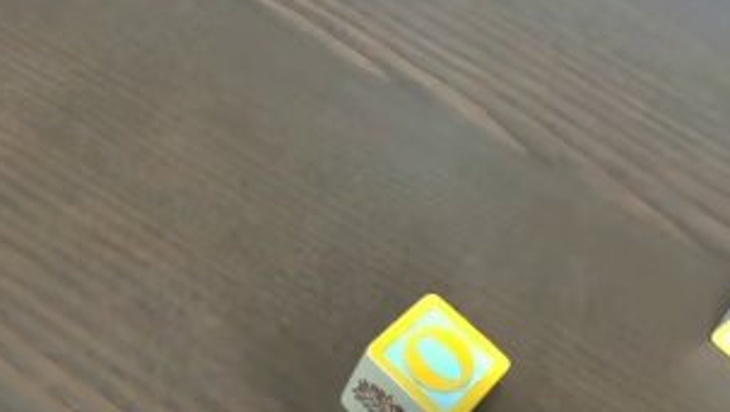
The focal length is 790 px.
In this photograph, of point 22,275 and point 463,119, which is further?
point 463,119

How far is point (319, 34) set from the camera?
0.315m

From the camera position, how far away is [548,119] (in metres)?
0.321

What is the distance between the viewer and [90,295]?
0.713 feet

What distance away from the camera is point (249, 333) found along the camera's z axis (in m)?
0.223

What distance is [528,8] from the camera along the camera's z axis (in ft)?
1.209

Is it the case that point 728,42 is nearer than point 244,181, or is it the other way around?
point 244,181

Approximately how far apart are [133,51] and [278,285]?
10.5 cm

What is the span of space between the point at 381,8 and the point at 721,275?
0.567 ft

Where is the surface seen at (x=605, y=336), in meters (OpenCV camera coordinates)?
(0.080, 0.043, 0.257)

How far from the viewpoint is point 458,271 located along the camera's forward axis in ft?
0.845

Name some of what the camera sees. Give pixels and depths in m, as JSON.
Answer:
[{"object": "yellow block", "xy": [422, 379], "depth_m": 0.192}]

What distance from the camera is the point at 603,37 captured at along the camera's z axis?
37.0 centimetres

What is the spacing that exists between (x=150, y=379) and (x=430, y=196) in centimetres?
11.7

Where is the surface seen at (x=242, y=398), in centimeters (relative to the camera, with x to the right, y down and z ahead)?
(-3.3, 5.2, 20.9)

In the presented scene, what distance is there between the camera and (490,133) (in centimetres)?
30.5

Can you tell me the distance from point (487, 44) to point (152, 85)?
144 millimetres

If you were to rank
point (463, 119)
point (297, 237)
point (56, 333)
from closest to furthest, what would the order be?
point (56, 333)
point (297, 237)
point (463, 119)
